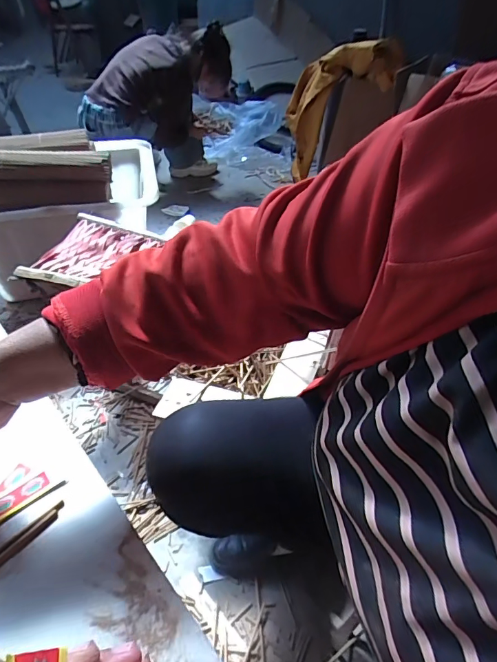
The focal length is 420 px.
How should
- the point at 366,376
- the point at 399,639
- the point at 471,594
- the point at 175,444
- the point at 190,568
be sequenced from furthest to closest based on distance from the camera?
the point at 190,568, the point at 175,444, the point at 366,376, the point at 399,639, the point at 471,594

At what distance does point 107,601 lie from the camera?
1.097 feet

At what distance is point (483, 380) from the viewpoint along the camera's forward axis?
0.611 ft

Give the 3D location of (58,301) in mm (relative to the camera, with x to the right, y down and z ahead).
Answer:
(-151, -23, 334)

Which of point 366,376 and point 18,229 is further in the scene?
point 18,229

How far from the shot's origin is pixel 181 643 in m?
0.316

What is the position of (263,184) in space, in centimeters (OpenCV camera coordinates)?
(6.5, -62.0, 176.8)

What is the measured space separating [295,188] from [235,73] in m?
2.247

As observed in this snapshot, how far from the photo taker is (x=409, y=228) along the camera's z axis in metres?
0.205

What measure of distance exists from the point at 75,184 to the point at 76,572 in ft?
2.989

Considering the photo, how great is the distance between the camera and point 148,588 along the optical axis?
0.341 meters

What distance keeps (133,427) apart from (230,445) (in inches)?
20.76

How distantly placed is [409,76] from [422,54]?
165mm

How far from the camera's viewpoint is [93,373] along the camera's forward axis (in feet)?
1.099

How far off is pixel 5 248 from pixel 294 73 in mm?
2116

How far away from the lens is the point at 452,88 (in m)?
0.212

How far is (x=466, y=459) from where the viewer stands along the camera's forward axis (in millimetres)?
189

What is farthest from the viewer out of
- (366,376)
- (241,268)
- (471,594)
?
(241,268)

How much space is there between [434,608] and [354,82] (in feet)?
5.582

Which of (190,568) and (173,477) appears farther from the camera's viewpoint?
(190,568)

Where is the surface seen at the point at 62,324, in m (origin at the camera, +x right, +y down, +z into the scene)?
(-0.144, -0.005, 0.324)

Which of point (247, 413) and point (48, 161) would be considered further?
point (48, 161)

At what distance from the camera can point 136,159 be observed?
134.3 centimetres
